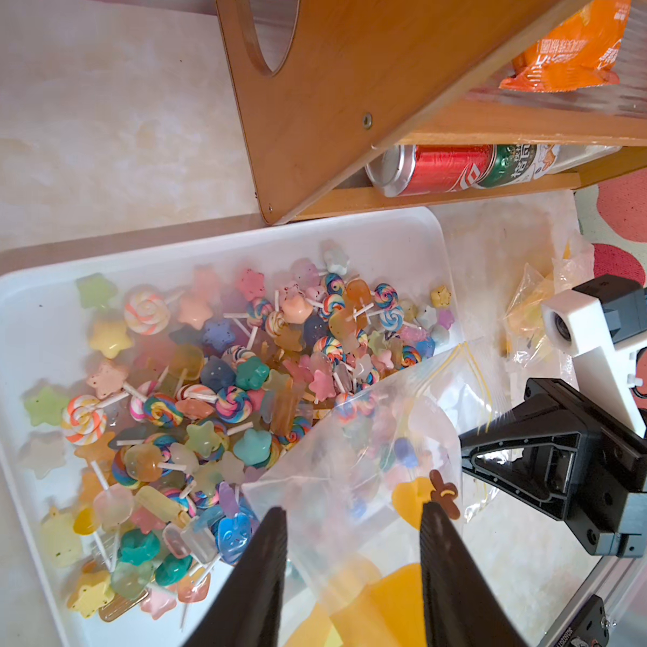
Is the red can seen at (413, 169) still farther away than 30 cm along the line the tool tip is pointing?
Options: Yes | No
No
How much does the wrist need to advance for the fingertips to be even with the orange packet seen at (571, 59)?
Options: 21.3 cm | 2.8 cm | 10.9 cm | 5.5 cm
21.3 cm
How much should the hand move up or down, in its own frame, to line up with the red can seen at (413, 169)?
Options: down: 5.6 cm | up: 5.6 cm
up: 5.6 cm
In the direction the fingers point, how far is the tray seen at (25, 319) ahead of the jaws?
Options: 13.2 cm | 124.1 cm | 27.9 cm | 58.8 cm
13.2 cm
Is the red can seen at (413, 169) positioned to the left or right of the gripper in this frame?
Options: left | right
right
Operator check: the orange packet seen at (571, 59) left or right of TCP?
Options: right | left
right
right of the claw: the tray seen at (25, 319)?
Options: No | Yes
No
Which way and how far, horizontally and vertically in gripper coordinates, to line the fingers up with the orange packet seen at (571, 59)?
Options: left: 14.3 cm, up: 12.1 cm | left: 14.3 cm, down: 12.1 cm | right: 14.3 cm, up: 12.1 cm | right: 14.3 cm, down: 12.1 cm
right: 14.3 cm, up: 12.1 cm
